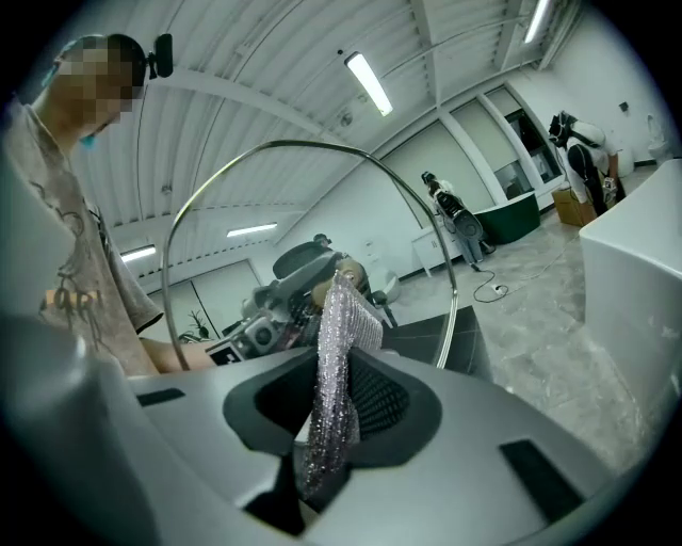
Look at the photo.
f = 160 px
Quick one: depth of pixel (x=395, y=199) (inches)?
119.3 inches
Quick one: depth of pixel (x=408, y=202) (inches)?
116.2 inches
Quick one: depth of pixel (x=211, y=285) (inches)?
136.1 inches
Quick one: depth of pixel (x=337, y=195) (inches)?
141.1 inches
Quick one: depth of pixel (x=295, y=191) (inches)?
127.6 inches
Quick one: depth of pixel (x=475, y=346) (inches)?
9.4 inches
